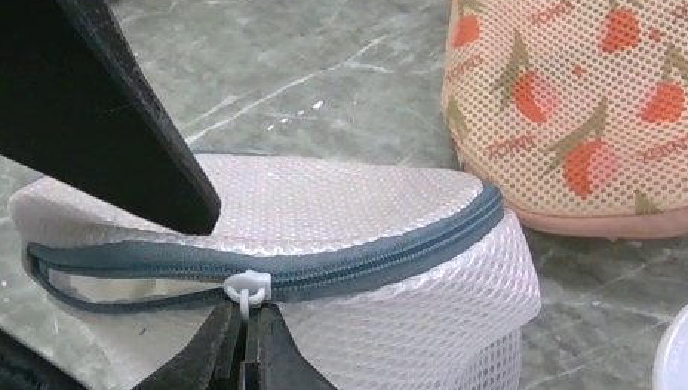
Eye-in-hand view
Question: Estimate, in the real 3D scene, the distance from the zip at 122,273 to the point at 399,242.
Answer: 0.066 m

Question: Is the zip at 122,273 less than 0.4 m out from the lens? Answer yes or no.
Answer: yes

Question: Which sits closer to the camera, the point at 52,5 or the point at 571,172, in this frame?
Answer: the point at 52,5

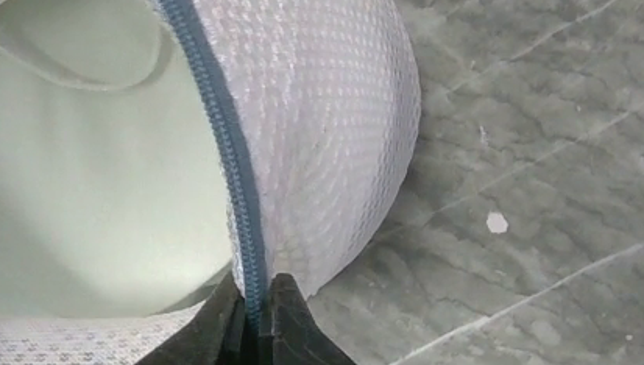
Question: Estimate, in the real 3D scene, the distance from the bag at 301,21 to the point at 559,47.
Answer: 0.113 m

Question: Is the bag at 301,21 less than 0.2 m out from the lens? Answer yes or no.
Answer: yes

Question: Which sits closer to the camera, the point at 510,7 or the point at 323,11, in this frame?
Answer: the point at 323,11

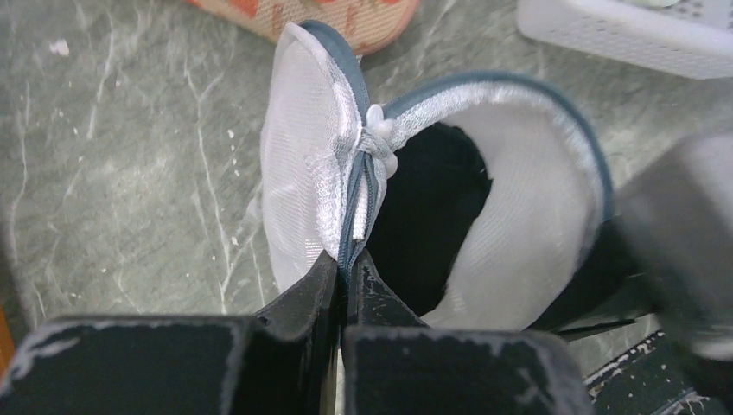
Question: Estimate, in the real 3D scene, the distance from the laundry bag at 302,173 to the point at 537,64.
Answer: 0.282 m

Question: Is the point at 634,89 less than 0.8 m out from the lens? Answer yes or no.
Answer: yes

Question: Which sits closer to the camera, the laundry bag at 302,173 or the point at 537,64, in this frame?
Answer: the laundry bag at 302,173

